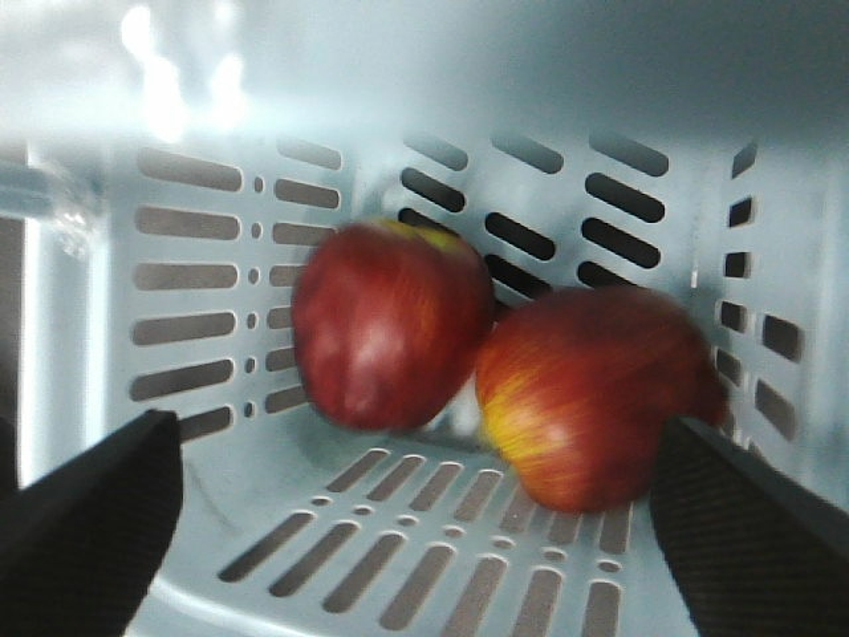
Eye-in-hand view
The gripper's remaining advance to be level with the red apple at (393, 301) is 10.4 centimetres.
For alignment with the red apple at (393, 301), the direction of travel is left.
